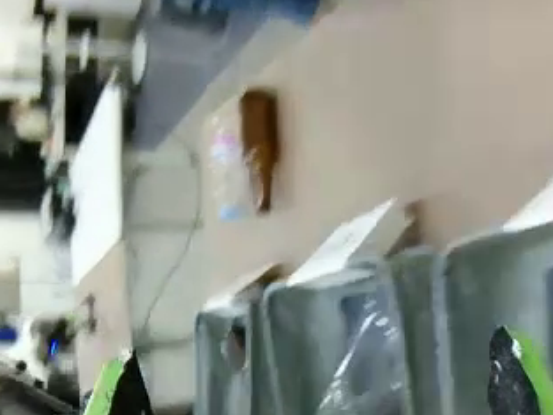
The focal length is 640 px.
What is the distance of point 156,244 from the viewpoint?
258.0cm

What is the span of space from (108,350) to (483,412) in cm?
200.5

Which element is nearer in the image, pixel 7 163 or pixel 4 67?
pixel 4 67

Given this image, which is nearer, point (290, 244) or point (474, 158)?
point (474, 158)

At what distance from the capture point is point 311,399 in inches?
31.64

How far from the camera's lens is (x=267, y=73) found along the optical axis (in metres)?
1.046

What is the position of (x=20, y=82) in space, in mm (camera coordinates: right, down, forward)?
(-2228, -1085, 5212)

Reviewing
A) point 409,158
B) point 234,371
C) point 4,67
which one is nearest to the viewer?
point 409,158

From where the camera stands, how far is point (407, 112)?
2.294ft

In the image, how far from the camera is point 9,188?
234.71 inches

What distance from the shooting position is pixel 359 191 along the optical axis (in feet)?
2.571

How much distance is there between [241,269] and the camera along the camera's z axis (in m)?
1.119

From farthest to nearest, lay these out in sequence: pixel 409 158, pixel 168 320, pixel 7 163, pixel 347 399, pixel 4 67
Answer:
pixel 7 163
pixel 4 67
pixel 168 320
pixel 347 399
pixel 409 158

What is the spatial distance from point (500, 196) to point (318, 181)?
34.7 centimetres

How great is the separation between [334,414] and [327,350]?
0.083 m

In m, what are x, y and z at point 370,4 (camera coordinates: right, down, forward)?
(0.116, -0.256, 0.774)

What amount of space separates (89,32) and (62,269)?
2.298 meters

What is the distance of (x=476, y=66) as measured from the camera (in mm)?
598

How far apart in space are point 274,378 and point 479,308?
36.5 centimetres

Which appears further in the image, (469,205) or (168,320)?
(168,320)

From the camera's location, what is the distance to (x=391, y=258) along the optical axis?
1.869 feet

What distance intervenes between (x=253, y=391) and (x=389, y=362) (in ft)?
0.711

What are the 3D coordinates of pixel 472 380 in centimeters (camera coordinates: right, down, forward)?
(15.9, 14.1, 49.3)
